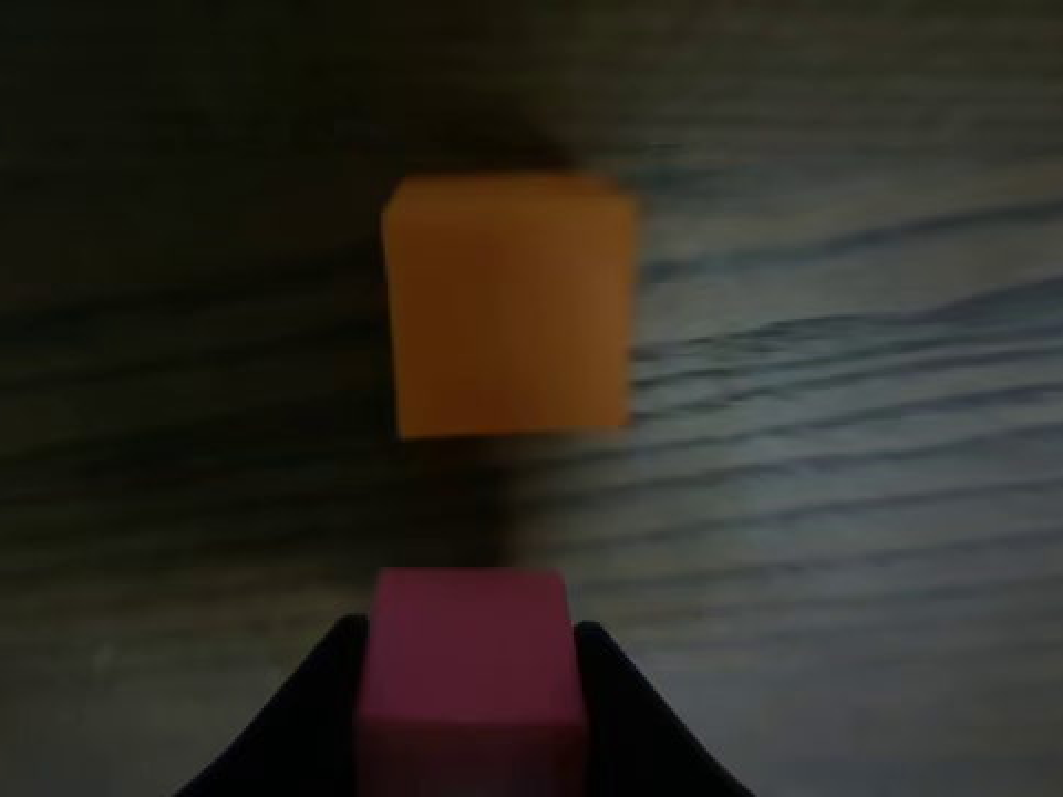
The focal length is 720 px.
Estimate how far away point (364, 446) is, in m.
0.112
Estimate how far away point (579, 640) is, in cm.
9.0
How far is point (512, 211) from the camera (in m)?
0.075
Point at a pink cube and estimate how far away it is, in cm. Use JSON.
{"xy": [468, 720], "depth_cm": 7.6}
